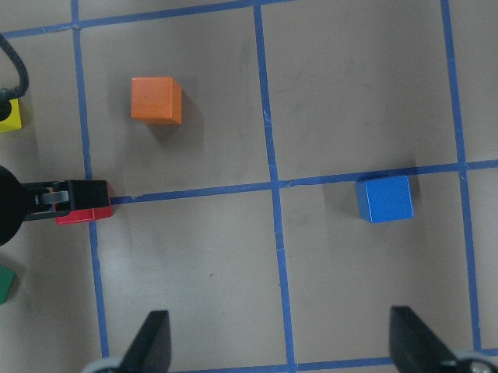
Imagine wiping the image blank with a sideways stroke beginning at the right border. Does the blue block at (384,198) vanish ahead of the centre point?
Yes
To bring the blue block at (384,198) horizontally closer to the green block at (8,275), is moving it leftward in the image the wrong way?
No
